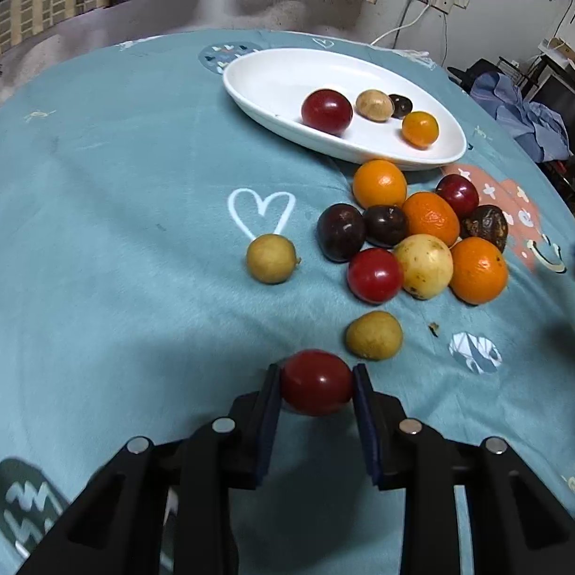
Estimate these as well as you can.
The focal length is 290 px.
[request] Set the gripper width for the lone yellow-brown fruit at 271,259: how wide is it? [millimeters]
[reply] about 26 millimeters
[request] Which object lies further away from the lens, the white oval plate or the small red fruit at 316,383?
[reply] the white oval plate
